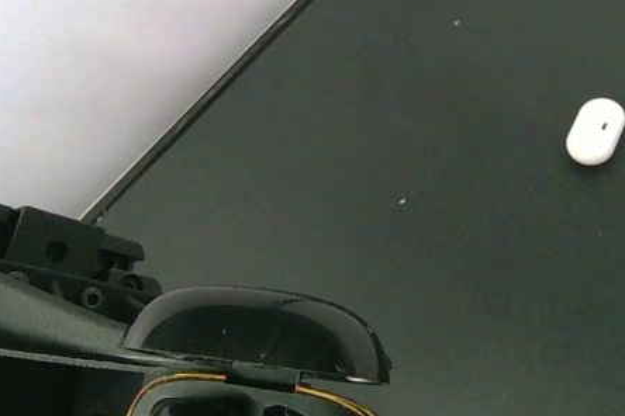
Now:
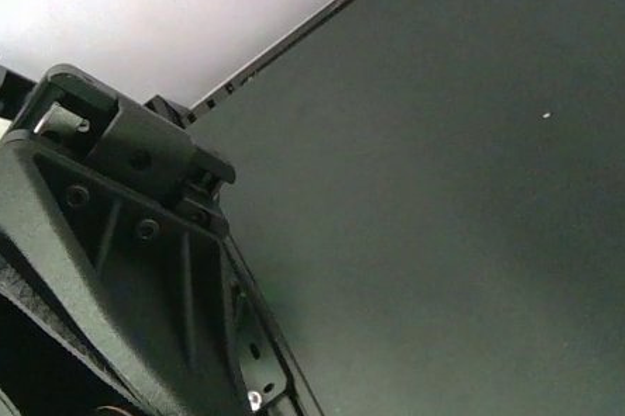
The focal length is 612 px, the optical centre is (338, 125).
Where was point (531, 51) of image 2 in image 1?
[375, 142]
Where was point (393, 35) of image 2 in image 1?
[241, 148]
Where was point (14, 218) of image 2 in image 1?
moved
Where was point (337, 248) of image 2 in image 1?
hidden
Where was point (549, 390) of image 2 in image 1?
out of view
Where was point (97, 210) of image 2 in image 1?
moved
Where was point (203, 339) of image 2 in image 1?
on the gripper
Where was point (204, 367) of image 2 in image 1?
on the gripper
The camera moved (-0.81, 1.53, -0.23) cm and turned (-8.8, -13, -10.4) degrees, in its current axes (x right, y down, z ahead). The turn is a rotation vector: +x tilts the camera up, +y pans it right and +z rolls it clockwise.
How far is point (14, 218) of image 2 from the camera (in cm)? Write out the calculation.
Match in image 1: it moved, so can't triangulate
Depth by eye ≈ 13.7 cm
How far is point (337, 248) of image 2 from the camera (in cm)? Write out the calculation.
Match in image 1: hidden, so can't triangulate
Depth by eye ≈ 56.7 cm
